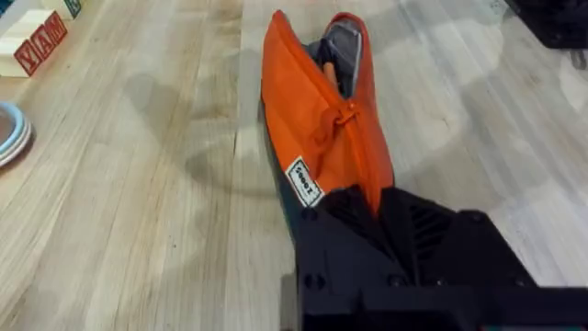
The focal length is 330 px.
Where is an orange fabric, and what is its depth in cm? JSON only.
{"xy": [323, 127], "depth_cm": 20.3}
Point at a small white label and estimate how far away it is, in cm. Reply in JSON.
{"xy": [307, 188], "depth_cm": 21.8}
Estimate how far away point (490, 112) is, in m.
0.35
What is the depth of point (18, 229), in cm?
25.9
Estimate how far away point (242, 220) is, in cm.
26.7
